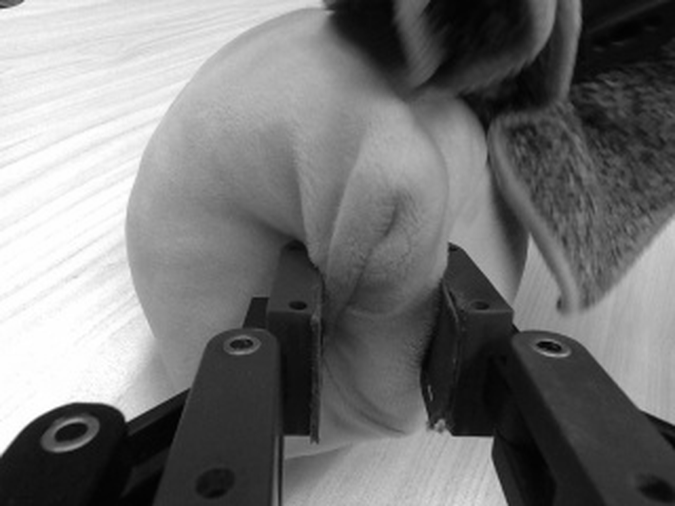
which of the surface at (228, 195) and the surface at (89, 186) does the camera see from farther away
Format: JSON {"result": "surface at (89, 186)"}
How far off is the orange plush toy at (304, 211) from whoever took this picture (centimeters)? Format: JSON {"result_cm": 8.4}
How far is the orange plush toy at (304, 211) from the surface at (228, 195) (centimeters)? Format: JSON {"result_cm": 1.7}
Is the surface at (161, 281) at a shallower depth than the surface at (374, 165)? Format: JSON {"result": false}
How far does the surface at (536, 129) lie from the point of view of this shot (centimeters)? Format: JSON {"result_cm": 11.6}
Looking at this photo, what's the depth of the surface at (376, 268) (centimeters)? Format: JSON {"result_cm": 8.1}
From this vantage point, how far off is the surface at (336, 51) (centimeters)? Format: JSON {"result_cm": 8.3}
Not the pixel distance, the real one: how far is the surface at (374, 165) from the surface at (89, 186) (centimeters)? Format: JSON {"result_cm": 17.0}
